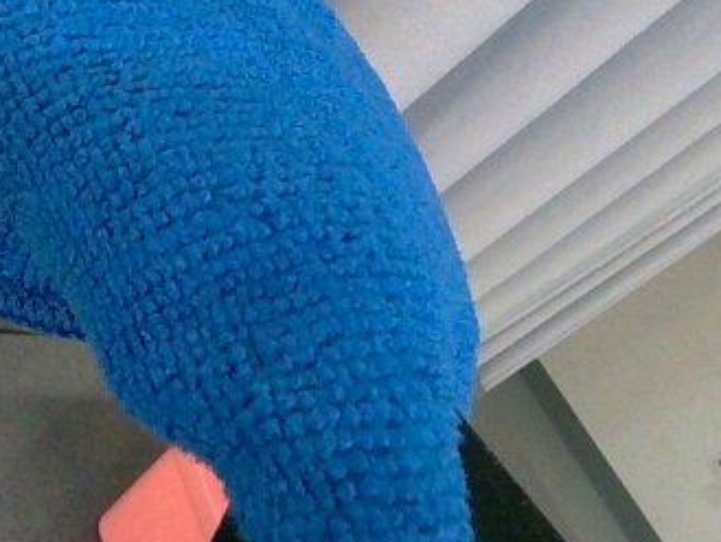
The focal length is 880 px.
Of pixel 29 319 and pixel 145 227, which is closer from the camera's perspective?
pixel 145 227

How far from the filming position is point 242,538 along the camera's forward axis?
0.226 feet

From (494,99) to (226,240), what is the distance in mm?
559

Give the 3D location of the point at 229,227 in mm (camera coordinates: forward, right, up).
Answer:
(76, -12, 4)

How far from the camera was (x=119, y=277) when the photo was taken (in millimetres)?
77

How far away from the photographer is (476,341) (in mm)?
108

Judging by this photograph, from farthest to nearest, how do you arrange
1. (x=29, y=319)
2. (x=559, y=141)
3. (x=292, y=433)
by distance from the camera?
(x=559, y=141) → (x=29, y=319) → (x=292, y=433)

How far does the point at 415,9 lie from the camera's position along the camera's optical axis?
0.499m

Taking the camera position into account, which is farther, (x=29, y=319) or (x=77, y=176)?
(x=29, y=319)

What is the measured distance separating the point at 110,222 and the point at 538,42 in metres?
0.540

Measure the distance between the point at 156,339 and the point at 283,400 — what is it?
13mm

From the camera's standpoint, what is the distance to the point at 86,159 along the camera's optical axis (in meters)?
0.081

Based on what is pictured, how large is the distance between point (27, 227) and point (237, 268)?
0.026 metres

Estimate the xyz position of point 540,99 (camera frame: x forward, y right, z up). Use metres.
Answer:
(0.617, 0.124, 0.119)

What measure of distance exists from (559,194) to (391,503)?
0.778m

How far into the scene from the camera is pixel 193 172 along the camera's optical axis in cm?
7.9

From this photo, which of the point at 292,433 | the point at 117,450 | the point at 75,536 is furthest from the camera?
the point at 117,450

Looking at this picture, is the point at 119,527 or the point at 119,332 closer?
the point at 119,332

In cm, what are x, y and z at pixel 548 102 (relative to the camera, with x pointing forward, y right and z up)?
(61.9, 13.0, 11.8)

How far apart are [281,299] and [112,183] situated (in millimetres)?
20

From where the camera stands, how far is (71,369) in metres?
0.652

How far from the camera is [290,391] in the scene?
70 mm

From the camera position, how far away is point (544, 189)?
0.742m
